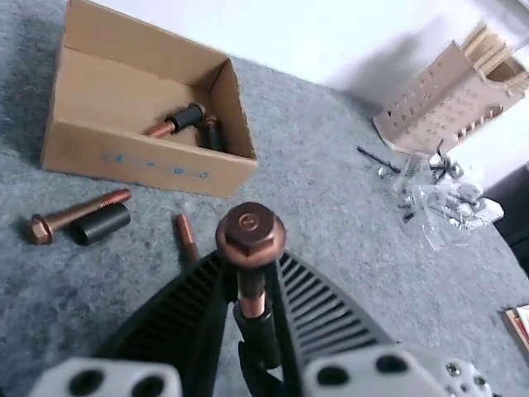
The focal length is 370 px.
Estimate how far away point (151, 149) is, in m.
0.263
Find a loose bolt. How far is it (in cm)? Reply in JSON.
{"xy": [79, 212], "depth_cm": 24.7}
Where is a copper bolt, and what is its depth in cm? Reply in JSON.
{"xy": [250, 233], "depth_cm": 11.1}
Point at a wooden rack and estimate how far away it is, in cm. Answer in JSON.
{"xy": [450, 94], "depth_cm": 50.8}
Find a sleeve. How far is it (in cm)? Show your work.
Location: (101, 224)
Edge pixels: (78, 234), (128, 210)
Apparent size = sqrt((128 - 78)^2 + (234 - 210)^2) = 55 px
Real size ≈ 3.5 cm
Distance from the camera = focal length * real size / apparent size = 370 * 3.5 / 55 = 23.5 cm
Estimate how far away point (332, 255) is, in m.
0.366
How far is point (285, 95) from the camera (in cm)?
50.6
